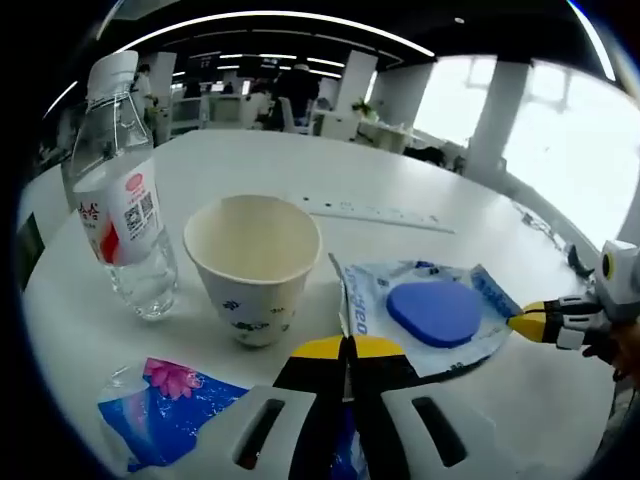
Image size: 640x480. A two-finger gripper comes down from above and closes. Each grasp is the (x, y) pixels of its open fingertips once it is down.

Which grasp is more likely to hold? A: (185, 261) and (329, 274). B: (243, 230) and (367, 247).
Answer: A

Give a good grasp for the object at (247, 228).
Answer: [[179, 274], [326, 264]]

